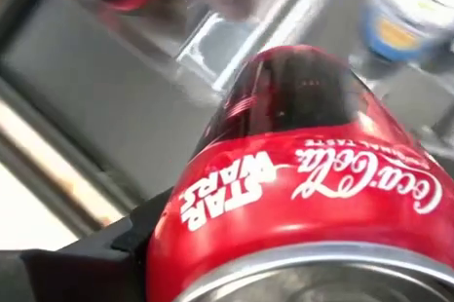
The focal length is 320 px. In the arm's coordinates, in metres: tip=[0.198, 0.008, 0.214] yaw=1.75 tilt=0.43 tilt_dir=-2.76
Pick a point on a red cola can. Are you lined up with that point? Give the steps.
Red cola can: pixel (314, 184)
Going straight down, the gripper lands at: (297, 193)
Offset right in the image ≈ 0.003 m
Offset up in the image ≈ 0.007 m
Image right, in the arm's axes = (cos(yaw), sin(yaw)) = (cos(1.75), sin(1.75)) = (-0.178, 0.984)
Image up, in the arm's axes = (-sin(yaw), cos(yaw)) = (-0.984, -0.178)
Move = offset right · image right + offset up · image up = 0.003 · (-0.178, 0.984) + 0.007 · (-0.984, -0.178) = (-0.007, 0.002) m
Goal = tip + move = (0.198, 0.008) + (-0.007, 0.002) = (0.191, 0.010) m
Length of the move = √((-0.007)² + 0.002²) = 0.007 m
Lined up (within 0.02 m)? 0.007 < 0.02, so yes
